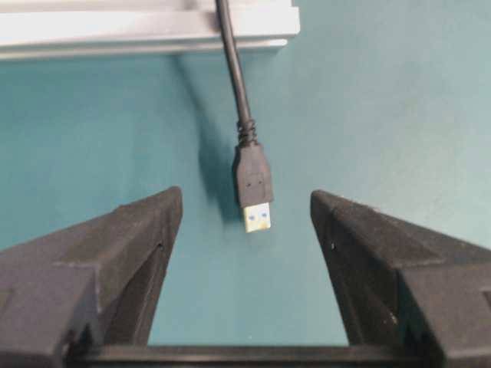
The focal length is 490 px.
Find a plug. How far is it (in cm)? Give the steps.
Location: (251, 166)
Edge pixels: (235, 189), (270, 185)
Size in the image = sqrt((270 - 235)**2 + (189 - 185)**2) = 35 px
Physical size ~ 1.6 cm
Distance from the camera = focal length * physical size / size in the image = 490 * 1.6 / 35 = 22.4 cm
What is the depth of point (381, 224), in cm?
12.2
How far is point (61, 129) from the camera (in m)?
0.221
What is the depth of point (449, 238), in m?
0.111
